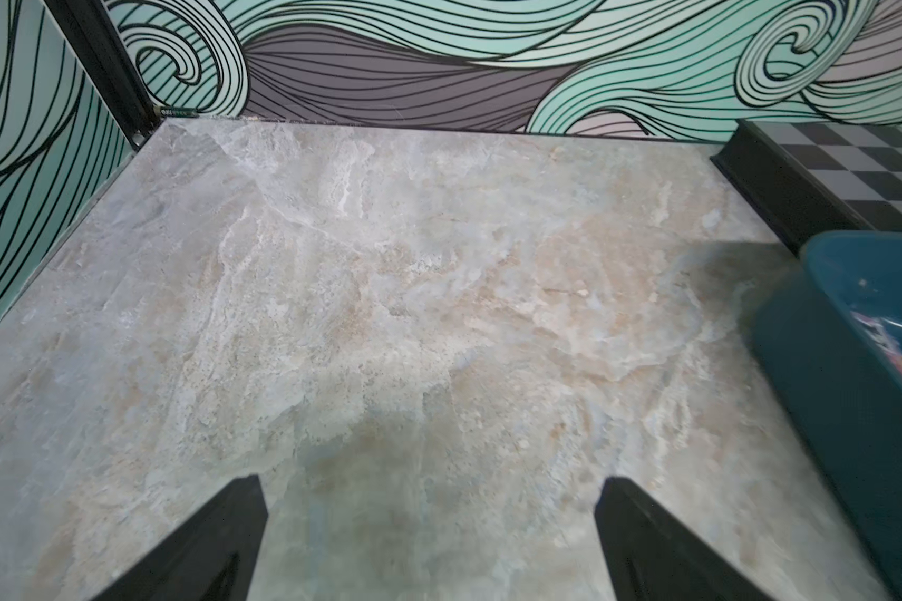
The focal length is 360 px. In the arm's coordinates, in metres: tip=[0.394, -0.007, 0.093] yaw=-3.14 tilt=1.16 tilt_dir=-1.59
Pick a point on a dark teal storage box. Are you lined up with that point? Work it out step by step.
Dark teal storage box: at (828, 380)
Spot straight below the gripper: (423, 542)
Error right in the picture ≈ 0.218 m
Error up in the picture ≈ 0.065 m
Picture right, in the arm's axes = (cos(yaw), sin(yaw)) = (cos(-3.14), sin(-3.14)) = (-1.000, -0.002)
Picture up, in the arm's axes = (-sin(yaw), cos(yaw)) = (0.002, -1.000)
Move = error right · picture right + error up · picture up = 0.218 · (-1.000, -0.002) + 0.065 · (0.002, -1.000) = (-0.218, -0.065) m
Target = tip + move = (0.394, -0.007) + (-0.218, -0.065) = (0.176, -0.072) m
Distance to move = √((-0.218)² + (-0.065)²) = 0.227 m
Lined up (within 0.02 m)? 0.227 ≥ 0.02, so no
